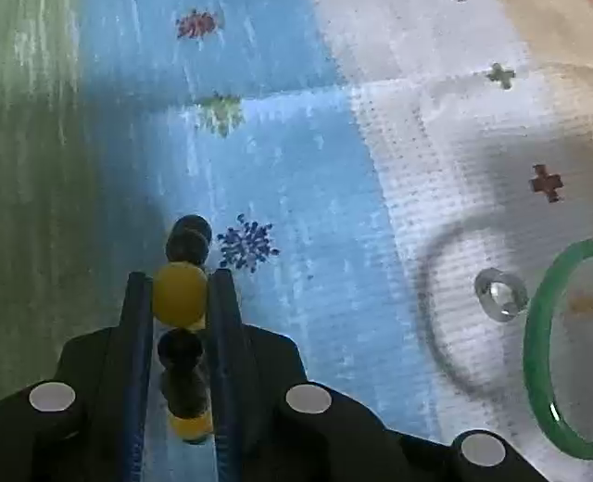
1. What's the depth of the point at <288, 9> in this frame?
A) 47.8 cm
B) 26.4 cm
B)
2. How much distance lies between the point at <288, 9> and the point at <316, 181>, point to point?
A) 9.5 cm
B) 2.8 cm
C) 4.2 cm
D) 6.4 cm
A)
3. The point at <189, 476> and the point at <35, 306>: distance?
A) 14.2 cm
B) 24.3 cm
C) 41.9 cm
D) 8.2 cm
D)
4. Is the point at <260, 196> in excess of 10 cm from the lens?
A) No
B) Yes
B)
